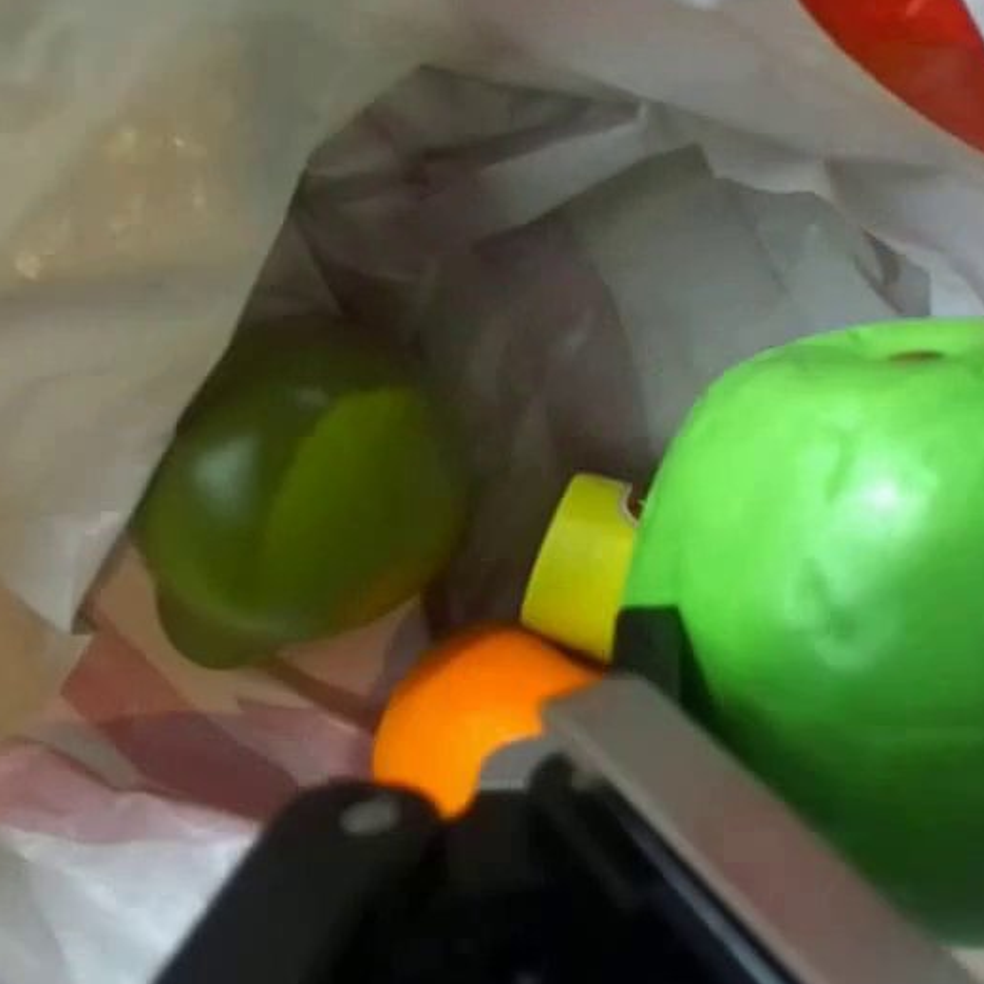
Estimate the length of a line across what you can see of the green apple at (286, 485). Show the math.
True size: about 6.1 cm
Edge pixels: (138, 536), (446, 431)
Size in the image = sqrt((446 - 138)^2 + (536 - 431)^2) = 325 px
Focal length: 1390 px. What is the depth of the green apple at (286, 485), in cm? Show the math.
Distance = focal length * true size / size in the image = 1390 * 6.1 / 325 = 26.1 cm
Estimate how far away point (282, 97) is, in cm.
22.0
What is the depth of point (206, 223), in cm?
22.5
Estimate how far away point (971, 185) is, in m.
0.226
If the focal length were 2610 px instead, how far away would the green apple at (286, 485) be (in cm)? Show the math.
Distance = focal length * true size / size in the image = 2610 * 6.1 / 325 = 49.0 cm
